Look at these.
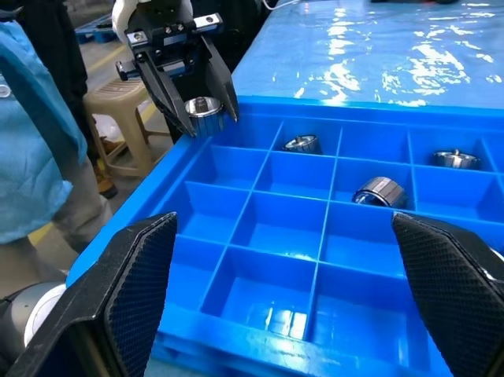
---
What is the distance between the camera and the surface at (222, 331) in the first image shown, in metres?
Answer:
approximately 0.133m
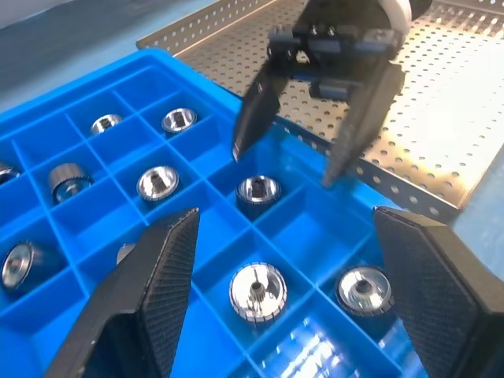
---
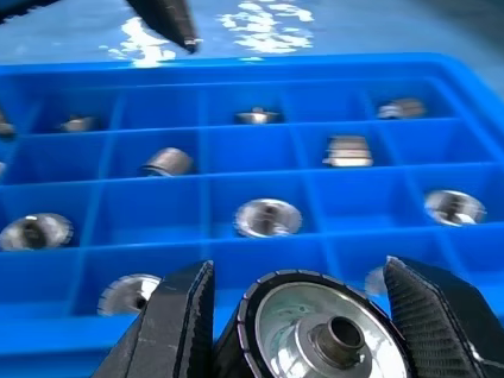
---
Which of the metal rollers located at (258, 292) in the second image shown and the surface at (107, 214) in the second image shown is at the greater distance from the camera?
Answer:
the surface at (107, 214) in the second image shown
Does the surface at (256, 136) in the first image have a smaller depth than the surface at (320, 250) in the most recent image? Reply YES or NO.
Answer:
NO
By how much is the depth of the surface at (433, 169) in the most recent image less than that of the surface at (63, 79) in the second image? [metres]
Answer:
0.169m
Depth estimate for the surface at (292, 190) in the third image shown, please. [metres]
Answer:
approximately 0.254m
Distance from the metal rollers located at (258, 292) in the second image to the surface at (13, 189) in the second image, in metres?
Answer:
approximately 0.221m
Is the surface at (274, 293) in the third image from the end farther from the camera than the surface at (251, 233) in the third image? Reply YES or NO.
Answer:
NO
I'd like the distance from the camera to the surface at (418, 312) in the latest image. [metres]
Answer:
approximately 0.084m
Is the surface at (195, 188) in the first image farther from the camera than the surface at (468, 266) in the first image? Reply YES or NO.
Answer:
YES
